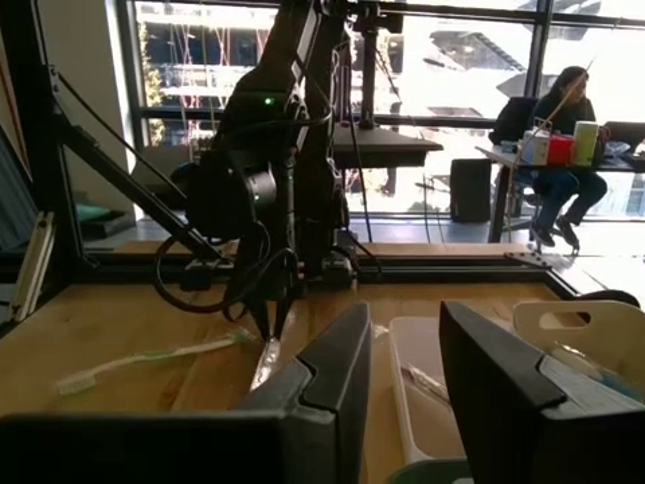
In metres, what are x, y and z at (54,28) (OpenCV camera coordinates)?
(-1.766, -1.413, 3.064)

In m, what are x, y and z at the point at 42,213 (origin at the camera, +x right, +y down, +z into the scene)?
(-0.377, -0.039, 0.630)

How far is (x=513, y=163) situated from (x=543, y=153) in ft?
0.50

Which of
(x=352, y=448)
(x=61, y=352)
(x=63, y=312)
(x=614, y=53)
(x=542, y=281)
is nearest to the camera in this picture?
(x=352, y=448)

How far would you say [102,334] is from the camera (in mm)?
542

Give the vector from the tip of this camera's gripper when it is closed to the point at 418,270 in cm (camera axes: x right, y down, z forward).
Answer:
(13.1, 2.8, 57.3)

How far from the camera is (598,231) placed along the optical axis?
334.1cm

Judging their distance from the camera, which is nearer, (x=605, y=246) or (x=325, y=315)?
(x=325, y=315)

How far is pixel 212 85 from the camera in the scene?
3438 millimetres

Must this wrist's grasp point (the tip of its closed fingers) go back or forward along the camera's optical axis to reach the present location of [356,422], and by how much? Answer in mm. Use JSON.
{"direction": "back", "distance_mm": 31}

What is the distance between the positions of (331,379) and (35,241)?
668mm

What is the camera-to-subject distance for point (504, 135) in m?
2.81

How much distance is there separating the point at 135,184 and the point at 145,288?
149mm

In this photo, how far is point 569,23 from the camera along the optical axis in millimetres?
3084

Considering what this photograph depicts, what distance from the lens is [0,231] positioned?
2800 mm

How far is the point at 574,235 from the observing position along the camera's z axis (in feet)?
10.12

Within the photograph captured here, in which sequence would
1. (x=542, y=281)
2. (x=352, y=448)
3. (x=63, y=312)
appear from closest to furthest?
(x=352, y=448) < (x=63, y=312) < (x=542, y=281)

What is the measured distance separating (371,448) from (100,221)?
326.3 cm

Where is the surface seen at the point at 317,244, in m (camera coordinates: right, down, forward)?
(-0.005, 0.003, 0.650)

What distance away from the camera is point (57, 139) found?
598mm

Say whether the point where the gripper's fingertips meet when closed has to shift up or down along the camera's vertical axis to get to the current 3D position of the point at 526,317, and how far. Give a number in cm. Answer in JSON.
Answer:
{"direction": "down", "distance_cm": 6.1}

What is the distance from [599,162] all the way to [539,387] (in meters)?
2.59

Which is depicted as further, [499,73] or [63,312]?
[499,73]

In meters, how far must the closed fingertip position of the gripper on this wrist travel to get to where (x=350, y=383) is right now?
0.05

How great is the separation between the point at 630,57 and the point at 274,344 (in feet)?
12.82

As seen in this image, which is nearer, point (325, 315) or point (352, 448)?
point (352, 448)

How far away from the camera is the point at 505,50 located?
321.0 centimetres
